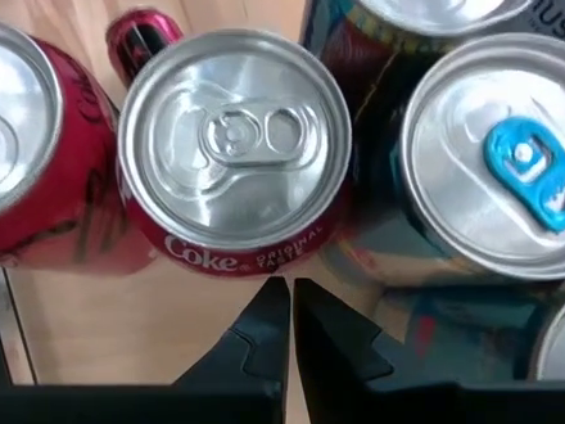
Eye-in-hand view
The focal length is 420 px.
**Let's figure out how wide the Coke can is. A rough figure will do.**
~5 centimeters

